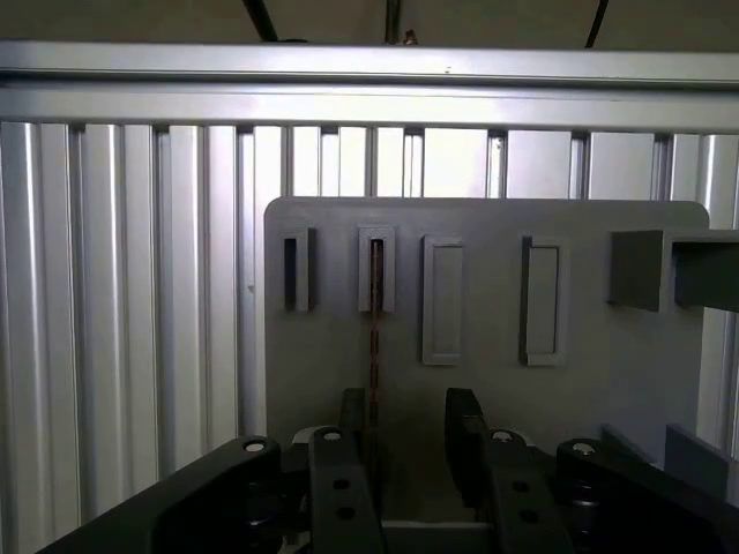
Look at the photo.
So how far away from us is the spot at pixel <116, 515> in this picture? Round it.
around 8 cm
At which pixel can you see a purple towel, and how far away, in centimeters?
no purple towel in view
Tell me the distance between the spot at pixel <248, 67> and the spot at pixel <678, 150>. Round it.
around 21 cm
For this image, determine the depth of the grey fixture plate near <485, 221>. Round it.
around 21 cm
